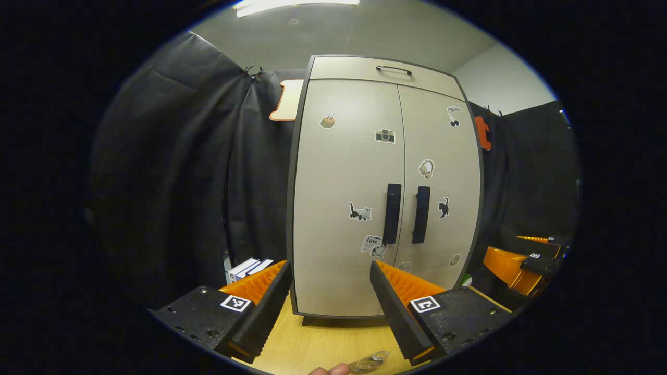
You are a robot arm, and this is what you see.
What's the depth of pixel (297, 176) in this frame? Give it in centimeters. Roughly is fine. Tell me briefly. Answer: Seen from the camera, pixel (297, 176) lies at a depth of 35 centimeters.
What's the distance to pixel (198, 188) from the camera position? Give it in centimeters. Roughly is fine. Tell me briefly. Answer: The depth of pixel (198, 188) is 50 centimeters.
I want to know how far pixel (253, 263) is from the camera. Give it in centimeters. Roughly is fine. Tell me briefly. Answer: From where the picture was taken, pixel (253, 263) is about 50 centimeters away.
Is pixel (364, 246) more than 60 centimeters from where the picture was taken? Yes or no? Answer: no
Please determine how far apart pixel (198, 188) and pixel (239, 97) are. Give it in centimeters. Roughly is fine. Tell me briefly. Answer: The direct distance between pixel (198, 188) and pixel (239, 97) works out to 53 centimeters.
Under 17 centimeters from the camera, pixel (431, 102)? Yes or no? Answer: no
